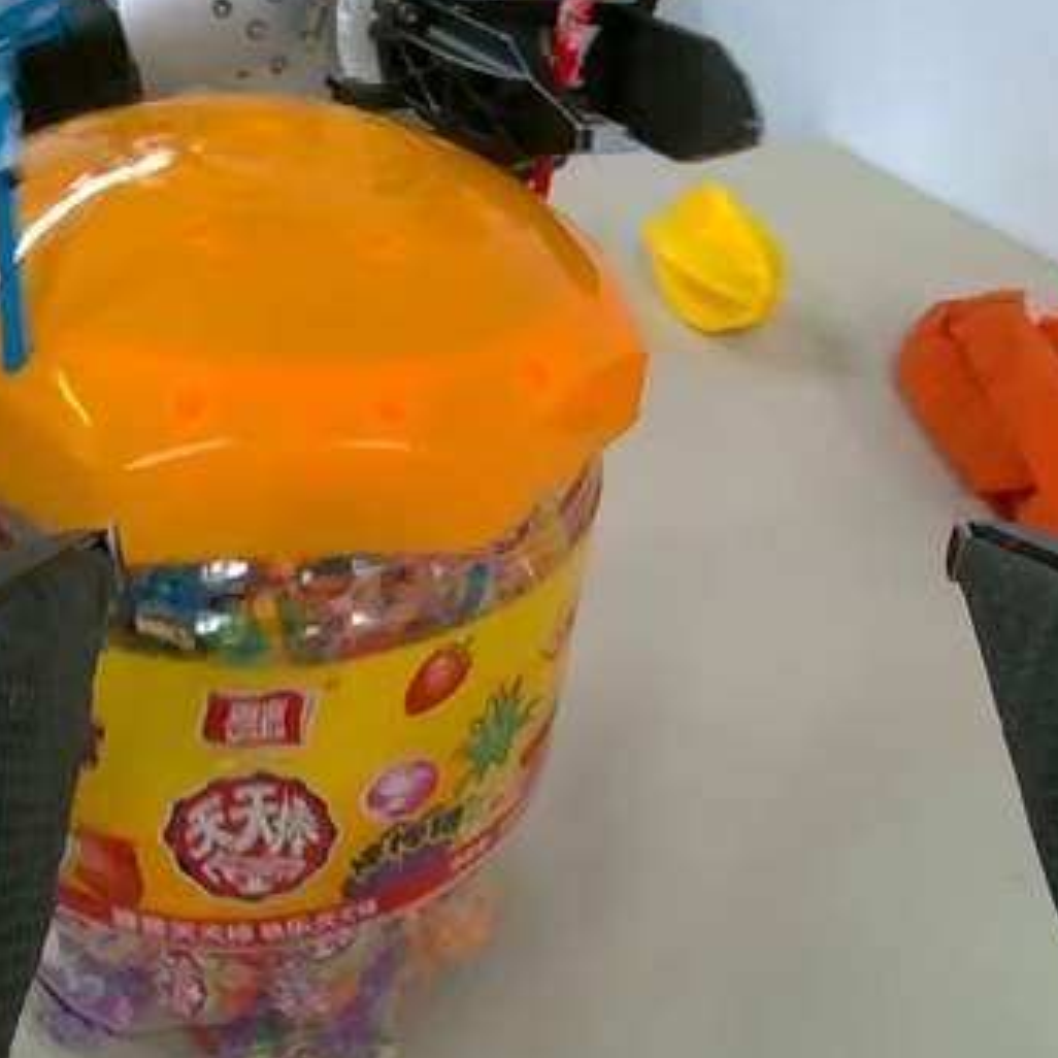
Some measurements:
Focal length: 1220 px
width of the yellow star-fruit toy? Approximately 7 cm.
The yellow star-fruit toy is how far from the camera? Approximately 63 cm.
